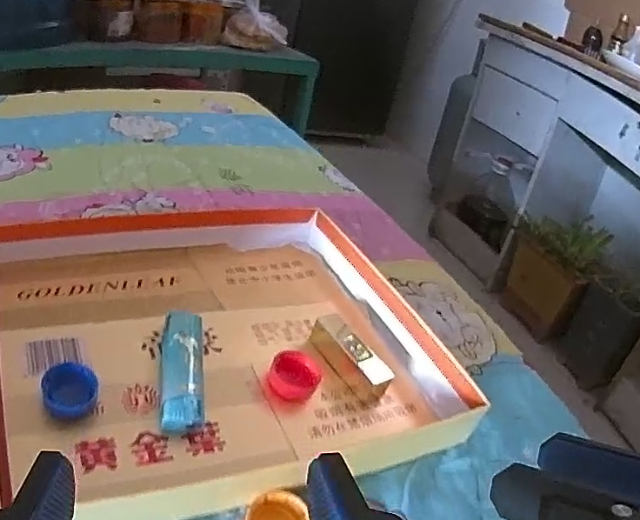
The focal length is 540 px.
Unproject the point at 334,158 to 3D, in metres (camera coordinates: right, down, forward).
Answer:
(0.070, -0.426, 2.249)

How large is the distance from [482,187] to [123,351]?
158.8cm

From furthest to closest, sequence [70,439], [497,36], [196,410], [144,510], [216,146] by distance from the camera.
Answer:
[497,36] > [216,146] > [196,410] > [70,439] > [144,510]

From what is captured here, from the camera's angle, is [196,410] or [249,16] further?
[249,16]

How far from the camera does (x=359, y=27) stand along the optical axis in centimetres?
219.5

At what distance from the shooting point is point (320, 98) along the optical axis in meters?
2.31

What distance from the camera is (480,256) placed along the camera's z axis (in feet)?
5.41

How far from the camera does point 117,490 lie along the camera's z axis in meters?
0.22

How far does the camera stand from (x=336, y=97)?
2345 millimetres

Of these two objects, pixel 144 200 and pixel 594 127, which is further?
pixel 594 127

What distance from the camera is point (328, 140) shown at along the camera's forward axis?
7.982 ft

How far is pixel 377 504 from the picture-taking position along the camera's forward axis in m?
0.25

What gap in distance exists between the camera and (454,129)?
1904 millimetres

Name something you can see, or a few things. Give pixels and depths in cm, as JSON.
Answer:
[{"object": "blue cap", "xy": [70, 389], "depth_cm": 25.3}, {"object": "red cap", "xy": [293, 375], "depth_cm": 31.9}, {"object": "gold box", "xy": [350, 349], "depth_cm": 32.8}, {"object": "teal box", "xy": [180, 370], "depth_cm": 27.8}]

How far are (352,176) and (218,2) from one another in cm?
108.2

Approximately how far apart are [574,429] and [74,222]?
396 millimetres

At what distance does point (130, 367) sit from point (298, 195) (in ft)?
1.02

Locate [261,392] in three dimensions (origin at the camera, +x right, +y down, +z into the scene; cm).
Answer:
(-3.3, 7.6, 30.2)
